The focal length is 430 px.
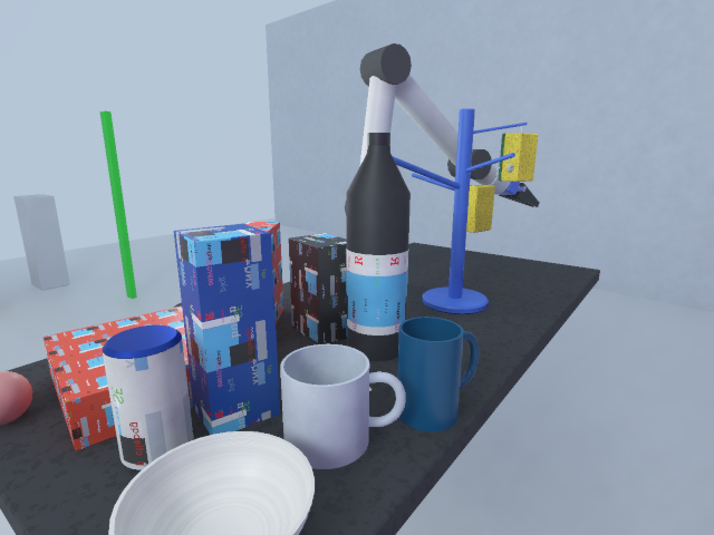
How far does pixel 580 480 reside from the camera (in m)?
1.327

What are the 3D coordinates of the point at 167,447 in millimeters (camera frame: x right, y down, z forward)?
(-175, 167, 397)

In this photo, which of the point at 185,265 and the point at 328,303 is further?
the point at 328,303

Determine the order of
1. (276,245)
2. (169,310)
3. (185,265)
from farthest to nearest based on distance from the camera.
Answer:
(276,245) > (169,310) > (185,265)

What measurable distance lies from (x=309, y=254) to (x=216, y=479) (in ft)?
1.108

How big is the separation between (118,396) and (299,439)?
16.4 centimetres

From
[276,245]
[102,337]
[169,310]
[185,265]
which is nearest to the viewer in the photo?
[185,265]

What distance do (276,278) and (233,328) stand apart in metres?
0.309

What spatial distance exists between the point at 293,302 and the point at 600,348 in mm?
2077

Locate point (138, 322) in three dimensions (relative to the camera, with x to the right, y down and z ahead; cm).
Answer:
(-30.5, 7.7, 59.8)

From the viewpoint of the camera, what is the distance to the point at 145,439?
38.5 centimetres

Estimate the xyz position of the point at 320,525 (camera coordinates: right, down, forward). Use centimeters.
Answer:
(-2.9, 20.6, 34.1)

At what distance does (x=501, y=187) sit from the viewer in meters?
1.073

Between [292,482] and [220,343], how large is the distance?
149 millimetres

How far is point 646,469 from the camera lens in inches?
54.10

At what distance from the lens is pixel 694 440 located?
151.2cm

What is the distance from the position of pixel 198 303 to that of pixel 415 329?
23.7cm

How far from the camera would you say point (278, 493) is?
35.4 cm

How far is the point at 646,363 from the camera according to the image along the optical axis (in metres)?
2.059

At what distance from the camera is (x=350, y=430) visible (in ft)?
1.311

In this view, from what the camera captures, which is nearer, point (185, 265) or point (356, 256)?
point (185, 265)

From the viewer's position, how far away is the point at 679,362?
207.1 centimetres

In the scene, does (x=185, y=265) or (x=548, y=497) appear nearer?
(x=185, y=265)
